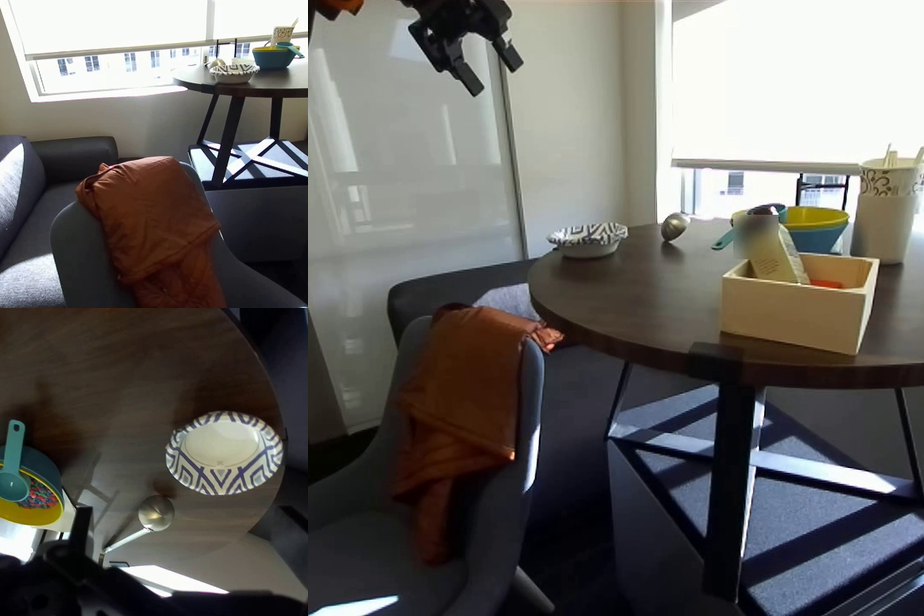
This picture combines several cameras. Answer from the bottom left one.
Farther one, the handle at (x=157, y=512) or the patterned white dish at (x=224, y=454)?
The handle is farther.

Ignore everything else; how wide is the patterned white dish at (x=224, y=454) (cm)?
15.2cm

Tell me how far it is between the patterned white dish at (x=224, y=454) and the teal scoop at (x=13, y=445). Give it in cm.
30.1cm

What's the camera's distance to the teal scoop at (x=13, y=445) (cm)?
Its depth is about 47.3cm.

